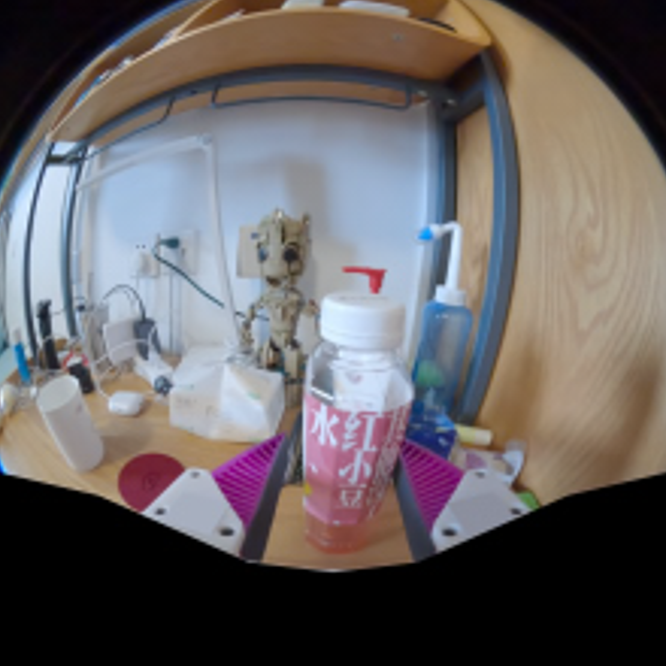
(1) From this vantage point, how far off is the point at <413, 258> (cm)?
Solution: 43.9 cm
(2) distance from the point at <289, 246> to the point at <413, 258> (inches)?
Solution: 10.0 in
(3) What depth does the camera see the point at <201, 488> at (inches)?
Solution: 3.2 in
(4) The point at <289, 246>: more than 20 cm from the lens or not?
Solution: yes
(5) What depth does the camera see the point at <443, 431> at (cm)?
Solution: 26.3 cm
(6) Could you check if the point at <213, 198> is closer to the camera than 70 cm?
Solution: yes
